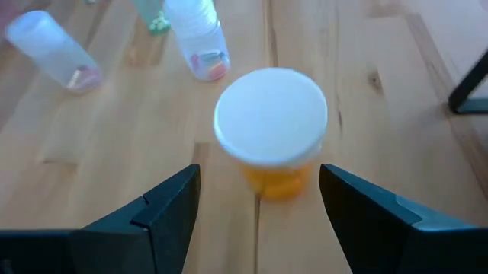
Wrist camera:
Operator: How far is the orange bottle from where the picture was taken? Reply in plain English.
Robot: Close to 11.2 centimetres.
